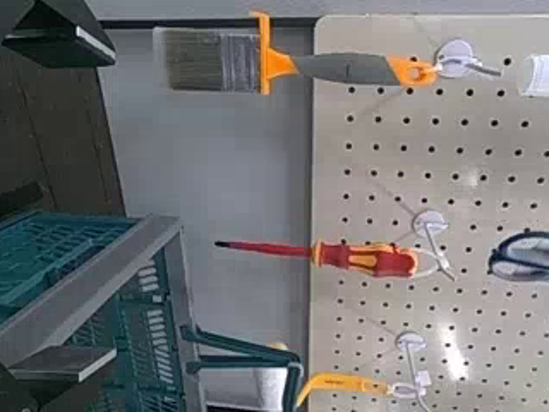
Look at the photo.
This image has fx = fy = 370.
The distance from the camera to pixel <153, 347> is 398 mm.
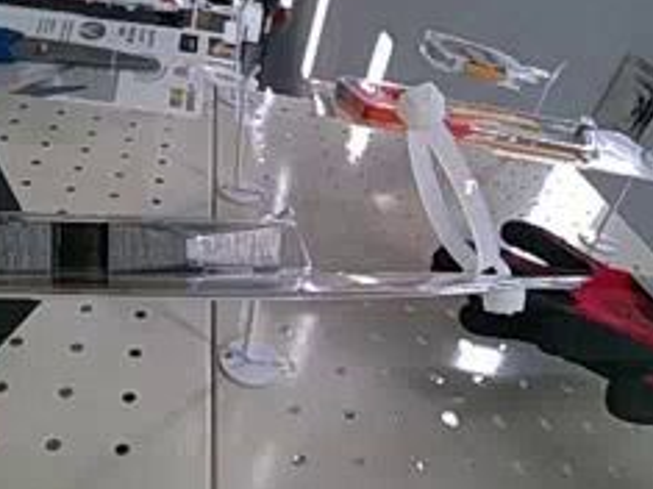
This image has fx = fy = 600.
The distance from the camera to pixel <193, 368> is 304 mm.
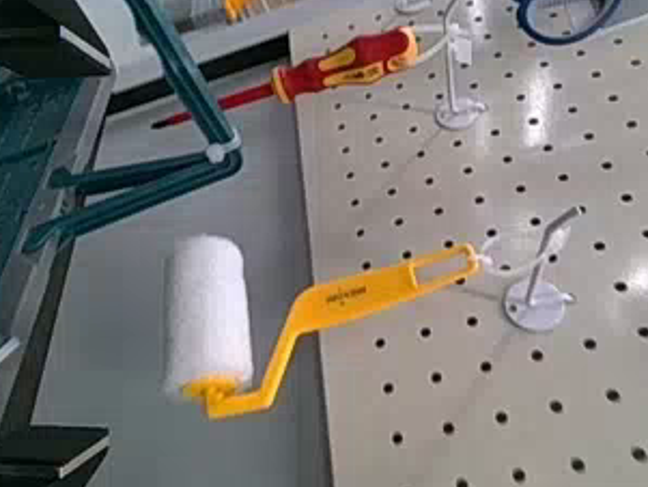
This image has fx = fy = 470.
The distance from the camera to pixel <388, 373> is 278 mm.
